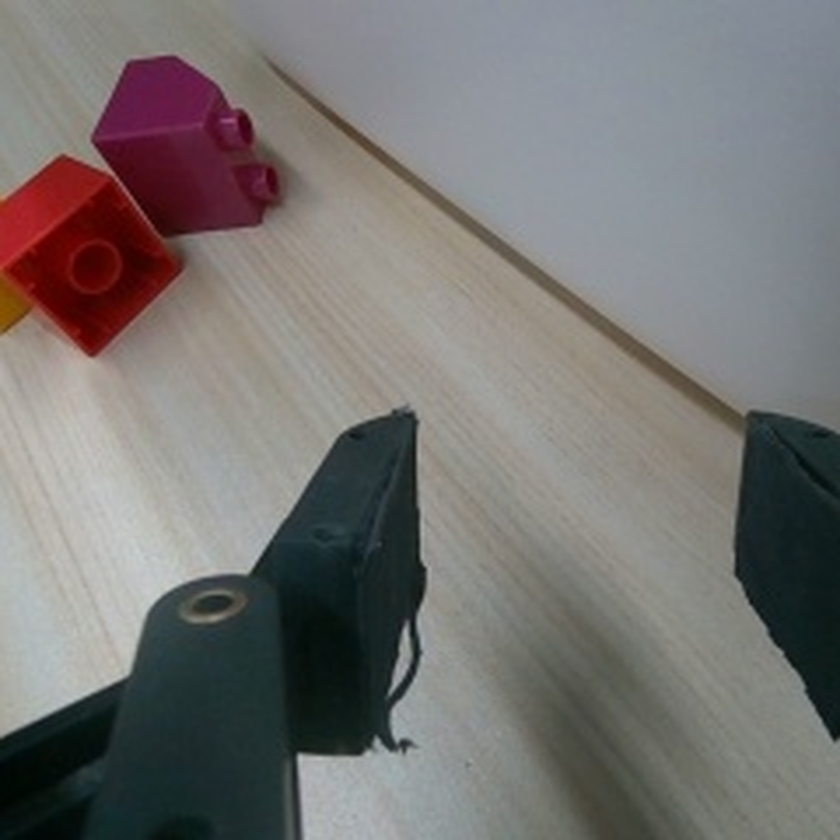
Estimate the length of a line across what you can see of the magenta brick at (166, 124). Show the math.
Actual span ≈ 4.7 cm
Edges: (123, 66), (239, 224)
Span in the image = √((239 − 123)² + (224 − 66)²) = 196 px
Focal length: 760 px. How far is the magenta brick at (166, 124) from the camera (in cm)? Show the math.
Depth = focal length × actual span ÷ span in the image = 760 × 4.7 ÷ 196 = 18.2 cm
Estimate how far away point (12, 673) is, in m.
0.142
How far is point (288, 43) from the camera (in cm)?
19.7
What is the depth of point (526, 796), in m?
0.119
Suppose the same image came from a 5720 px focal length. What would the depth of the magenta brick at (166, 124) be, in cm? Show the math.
Depth = focal length × actual span ÷ span in the image = 5720 × 4.7 ÷ 196 = 137.2 cm
